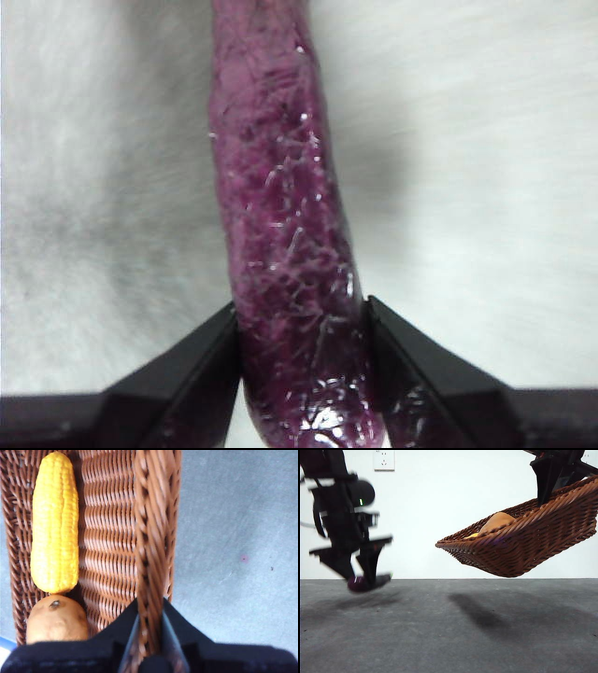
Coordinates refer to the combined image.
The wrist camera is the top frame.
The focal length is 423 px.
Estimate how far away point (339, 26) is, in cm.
17.4
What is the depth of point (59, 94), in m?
0.164
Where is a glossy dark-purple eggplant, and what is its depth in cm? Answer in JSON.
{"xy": [289, 253], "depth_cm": 10.5}
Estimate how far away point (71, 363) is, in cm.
16.9
